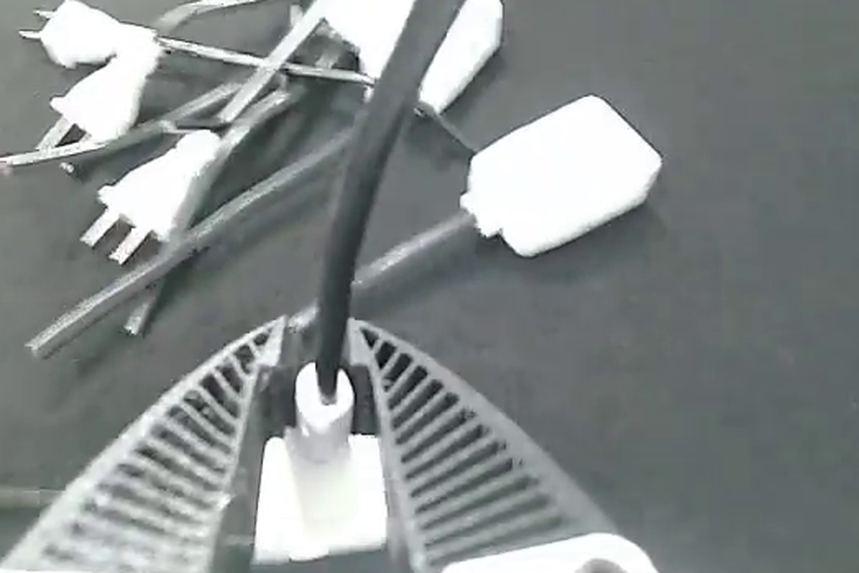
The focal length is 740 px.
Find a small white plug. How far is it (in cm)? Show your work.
Pixel: (79, 33)
Edge pixels: (70, 67), (93, 9)
Size in the image = √((93 − 70)² + (67 − 9)²) = 62 px
Physical size ≈ 2.3 cm
Distance = focal length × physical size ÷ size in the image = 740 × 2.3 ÷ 62 = 27.5 cm
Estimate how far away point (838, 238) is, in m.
0.221
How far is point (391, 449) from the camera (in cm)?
10.2
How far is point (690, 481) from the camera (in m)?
0.185
